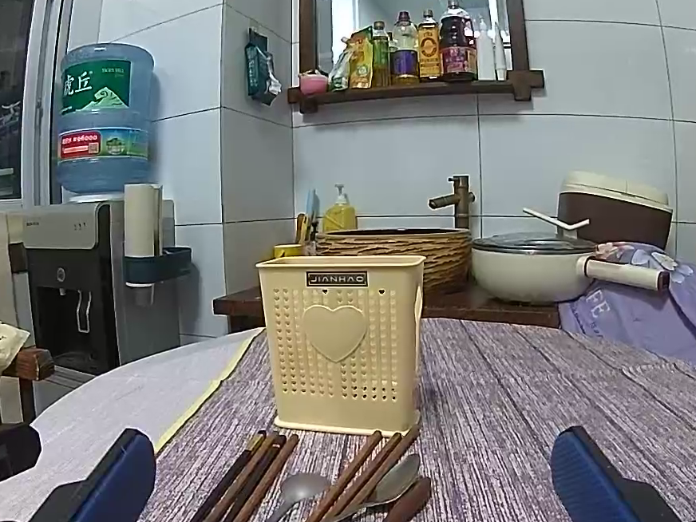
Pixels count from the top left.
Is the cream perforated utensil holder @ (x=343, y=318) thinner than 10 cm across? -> No.
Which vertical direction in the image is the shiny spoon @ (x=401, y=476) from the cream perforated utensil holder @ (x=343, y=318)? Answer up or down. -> Down.
